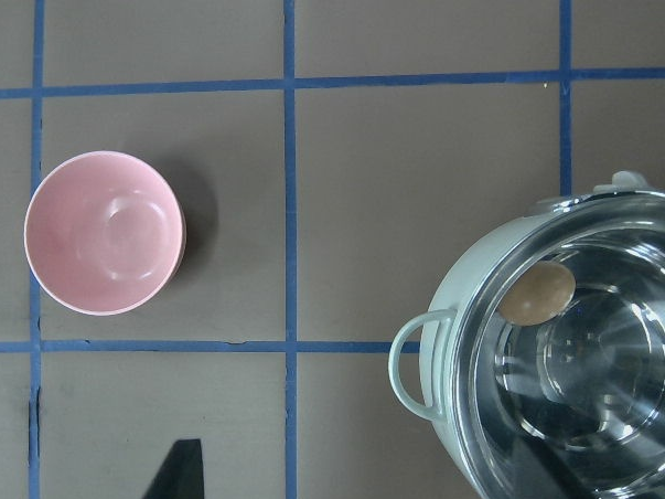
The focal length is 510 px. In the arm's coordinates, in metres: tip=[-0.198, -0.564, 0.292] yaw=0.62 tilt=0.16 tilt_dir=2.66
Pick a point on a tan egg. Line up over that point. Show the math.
Tan egg: pixel (544, 292)
Where the gripper would land: (353, 342)
Offset right in the image ~ 0.139 m
Offset up in the image ~ 0.045 m
Image right, in the arm's axes = (cos(yaw), sin(yaw)) = (cos(0.62), sin(0.62)) = (0.814, 0.581)
Image up, in the arm's axes = (-sin(yaw), cos(yaw)) = (-0.581, 0.814)
Move = offset right * image right + offset up * image up = 0.139 * (0.814, 0.581) + 0.045 * (-0.581, 0.814) = (0.087, 0.117) m
Goal = tip + move = (-0.198, -0.564) + (0.087, 0.117) = (-0.111, -0.447) m
Length of the move = sqrt(0.087**2 + 0.117**2) = 0.146 m
Lined up to begin with (within 0.02 m)? 0.146 >= 0.02, so no
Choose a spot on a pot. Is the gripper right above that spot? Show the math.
Pot: pixel (544, 409)
Where the gripper would land: (353, 342)
Offset right in the image ~ 0.149 m
Offset up in the image ~ -0.048 m
Image right, in the arm's axes = (cos(yaw), sin(yaw)) = (cos(0.62), sin(0.62)) = (0.814, 0.581)
Image up, in the arm's axes = (-sin(yaw), cos(yaw)) = (-0.581, 0.814)
Move = offset right * image right + offset up * image up = 0.149 * (0.814, 0.581) + (-0.048) * (-0.581, 0.814) = (0.149, 0.047) m
Goal = tip + move = (-0.198, -0.564) + (0.149, 0.047) = (-0.049, -0.517) m
Length of the move = sqrt(0.149**2 + 0.047**2) = 0.156 m
Lined up (within 0.02 m)? 0.156 >= 0.02, so no
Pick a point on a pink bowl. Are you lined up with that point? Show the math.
Pink bowl: pixel (105, 221)
Where the gripper would land: (353, 342)
Offset right in the image ~ -0.225 m
Offset up in the image ~ 0.112 m
Image right, in the arm's axes = (cos(yaw), sin(yaw)) = (cos(0.62), sin(0.62)) = (0.814, 0.581)
Image up, in the arm's axes = (-sin(yaw), cos(yaw)) = (-0.581, 0.814)
Move = offset right * image right + offset up * image up = -0.225 * (0.814, 0.581) + 0.112 * (-0.581, 0.814) = (-0.248, -0.040) m
Goal = tip + move = (-0.198, -0.564) + (-0.248, -0.040) = (-0.446, -0.604) m
Length of the move = sqrt((-0.248)**2 + (-0.040)**2) = 0.251 m
Lined up (within 0.02 m)? 0.251 >= 0.02, so no
